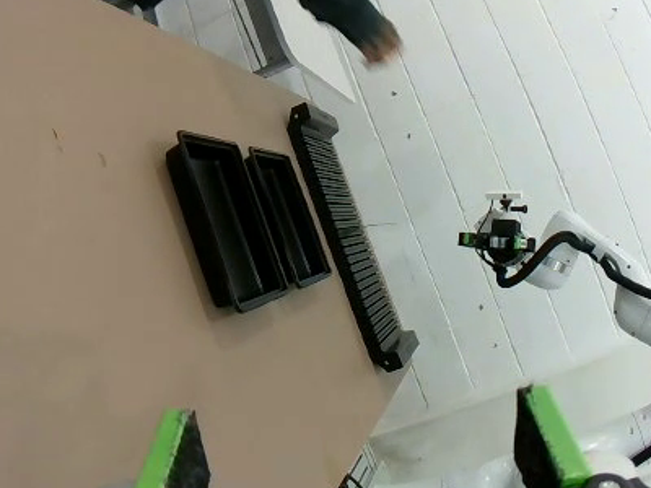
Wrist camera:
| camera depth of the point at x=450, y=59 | 2.08 meters. |
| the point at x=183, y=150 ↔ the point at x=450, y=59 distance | 1.74 meters. |
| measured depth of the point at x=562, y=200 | 1.98 meters. |
